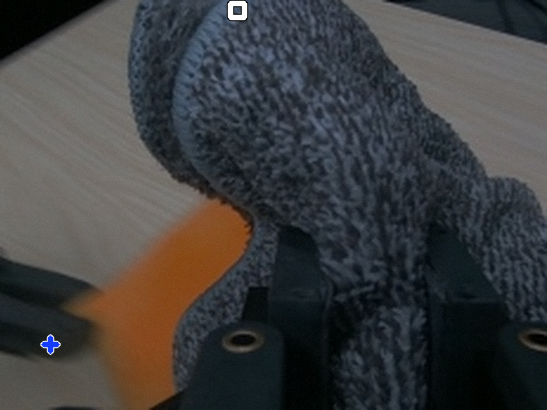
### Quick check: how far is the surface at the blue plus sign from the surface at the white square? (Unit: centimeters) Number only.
15.8

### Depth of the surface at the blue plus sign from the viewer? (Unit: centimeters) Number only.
19.6

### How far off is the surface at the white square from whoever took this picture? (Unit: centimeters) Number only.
8.5

